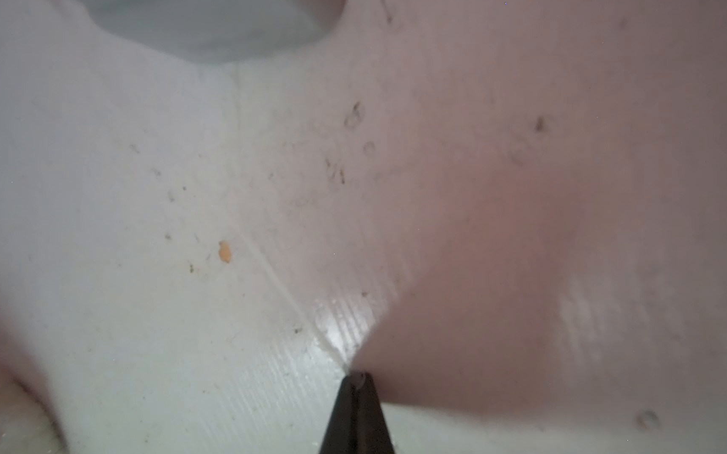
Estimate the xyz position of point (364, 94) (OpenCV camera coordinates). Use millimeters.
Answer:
(0, -31, 71)

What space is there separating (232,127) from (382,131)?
4.6 centimetres

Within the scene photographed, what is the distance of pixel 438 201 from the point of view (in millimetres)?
73

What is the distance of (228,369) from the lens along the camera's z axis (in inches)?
4.61

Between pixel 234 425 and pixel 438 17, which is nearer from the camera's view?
pixel 438 17

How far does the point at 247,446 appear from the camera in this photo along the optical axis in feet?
0.42

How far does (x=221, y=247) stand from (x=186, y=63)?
2.11 inches

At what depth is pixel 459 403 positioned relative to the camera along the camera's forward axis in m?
0.09

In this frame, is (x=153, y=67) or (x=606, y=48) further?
(x=153, y=67)

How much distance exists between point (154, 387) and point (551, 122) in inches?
7.38

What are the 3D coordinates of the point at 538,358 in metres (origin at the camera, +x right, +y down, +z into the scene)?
(0.046, 0.033, 0.075)

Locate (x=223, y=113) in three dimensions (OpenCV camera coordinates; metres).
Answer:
(-0.041, -0.031, 0.084)

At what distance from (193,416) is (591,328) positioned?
16.3cm

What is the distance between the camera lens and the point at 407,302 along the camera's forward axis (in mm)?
83

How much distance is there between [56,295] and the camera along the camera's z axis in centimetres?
14.6

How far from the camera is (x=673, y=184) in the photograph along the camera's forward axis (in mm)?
57

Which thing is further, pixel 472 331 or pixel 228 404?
pixel 228 404

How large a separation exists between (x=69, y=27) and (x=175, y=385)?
0.14 m

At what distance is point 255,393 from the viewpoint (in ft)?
0.38

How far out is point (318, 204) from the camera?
0.08 meters

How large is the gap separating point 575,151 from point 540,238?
0.02 m

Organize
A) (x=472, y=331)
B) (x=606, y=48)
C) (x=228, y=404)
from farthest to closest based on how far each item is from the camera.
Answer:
(x=228, y=404)
(x=472, y=331)
(x=606, y=48)

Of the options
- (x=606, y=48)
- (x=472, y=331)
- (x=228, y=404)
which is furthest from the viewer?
(x=228, y=404)
